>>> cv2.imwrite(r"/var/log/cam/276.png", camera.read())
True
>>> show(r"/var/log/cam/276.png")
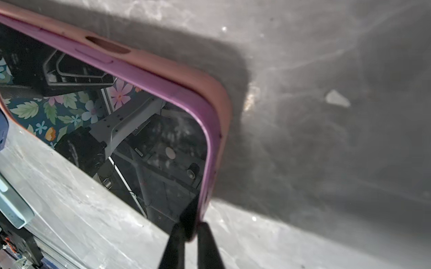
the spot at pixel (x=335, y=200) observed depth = 9 cm
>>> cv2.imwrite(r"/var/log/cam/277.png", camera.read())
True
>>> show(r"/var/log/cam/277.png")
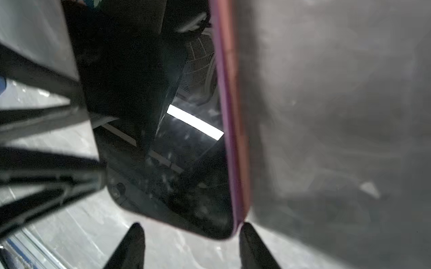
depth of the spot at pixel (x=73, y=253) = 21 cm
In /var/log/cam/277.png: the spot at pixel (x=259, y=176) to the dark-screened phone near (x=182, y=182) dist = 4 cm
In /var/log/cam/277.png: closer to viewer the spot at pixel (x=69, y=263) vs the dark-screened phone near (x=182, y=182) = the dark-screened phone near (x=182, y=182)
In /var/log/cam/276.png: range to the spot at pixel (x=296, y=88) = 7 cm
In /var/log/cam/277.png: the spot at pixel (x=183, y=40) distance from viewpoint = 8 cm
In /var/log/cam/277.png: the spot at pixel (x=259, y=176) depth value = 10 cm
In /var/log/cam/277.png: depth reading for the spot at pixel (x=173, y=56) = 9 cm
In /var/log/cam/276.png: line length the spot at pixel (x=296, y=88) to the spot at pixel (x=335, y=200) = 4 cm
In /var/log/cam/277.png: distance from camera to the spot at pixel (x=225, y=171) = 10 cm
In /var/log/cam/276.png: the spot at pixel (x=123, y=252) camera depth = 19 cm
